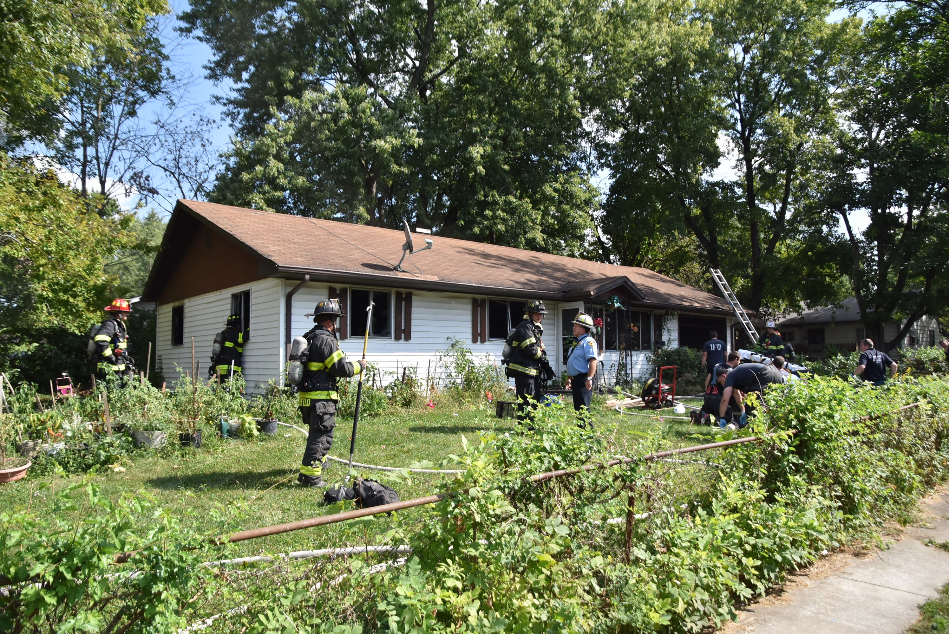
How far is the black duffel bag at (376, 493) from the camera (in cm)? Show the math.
Endpoints: (356, 502), (398, 493)
Actual size ≈ 32.7 cm
Apparent size = sqrt((398 - 356)^2 + (502 - 493)^2) = 43 px
Focal length ≈ 610 px
Distance from the camera = focal length * actual size / apparent size = 610 * 32.7 / 43 = 463.9 cm
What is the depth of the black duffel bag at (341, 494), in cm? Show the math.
Endpoints: (323, 496), (354, 491)
Actual size ≈ 27.0 cm
Apparent size = sqrt((354 - 323)^2 + (496 - 491)^2) = 31 px
Distance from the camera = focal length * actual size / apparent size = 610 * 27.0 / 31 = 531.3 cm
